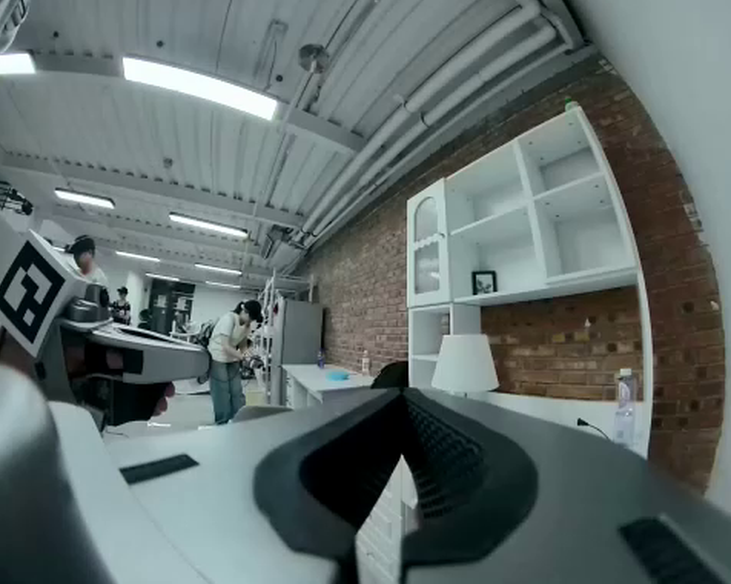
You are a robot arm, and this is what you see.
Can you tell how far the spot at pixel 461,109 is from the camera, in metres?
1.17
How far off is the spot at pixel 469,125 from whoever took this picture, in metres?
1.30
Depth reading at the spot at pixel 398,326, in metres?
1.74
